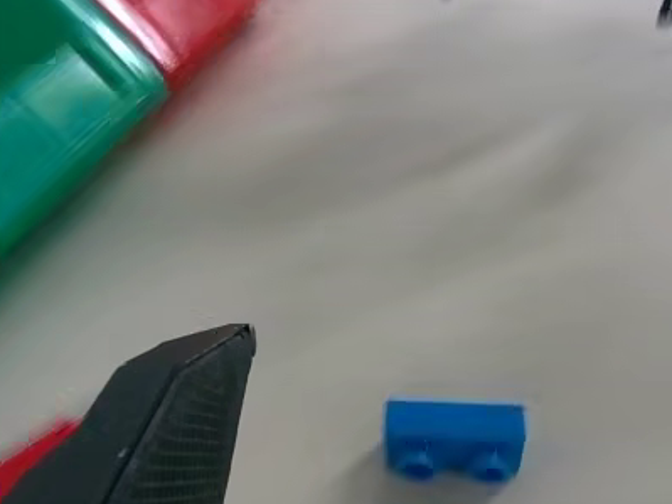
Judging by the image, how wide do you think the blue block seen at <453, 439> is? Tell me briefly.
The blue block seen at <453, 439> is roughly 0.7 inches across.

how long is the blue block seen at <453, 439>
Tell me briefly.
Measured end to end, the blue block seen at <453, 439> is approximately 1.3 inches.

